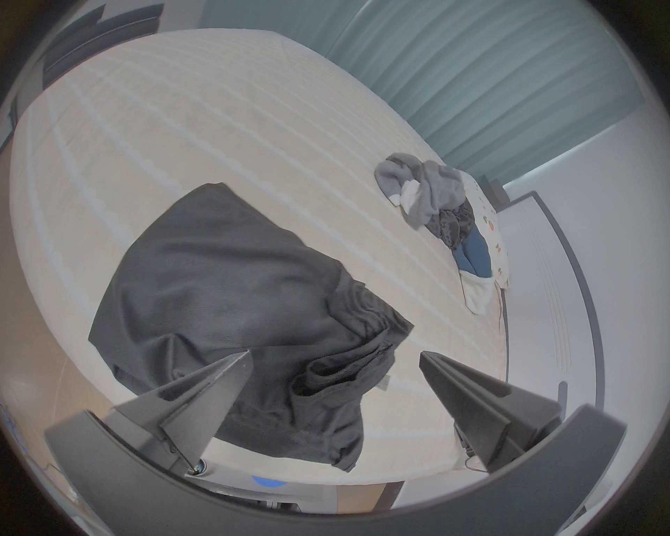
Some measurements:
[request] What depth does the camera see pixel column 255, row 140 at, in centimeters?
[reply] About 22.9cm from the camera.
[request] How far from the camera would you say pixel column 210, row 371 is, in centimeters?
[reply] It's roughly 6.4cm from the lens.
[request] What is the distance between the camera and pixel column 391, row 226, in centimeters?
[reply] Close to 33.6cm.
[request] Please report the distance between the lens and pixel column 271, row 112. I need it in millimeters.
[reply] Pixel column 271, row 112 sits about 267mm away.
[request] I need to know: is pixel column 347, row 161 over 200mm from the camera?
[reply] Yes.
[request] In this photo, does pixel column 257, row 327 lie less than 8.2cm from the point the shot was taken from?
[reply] No.
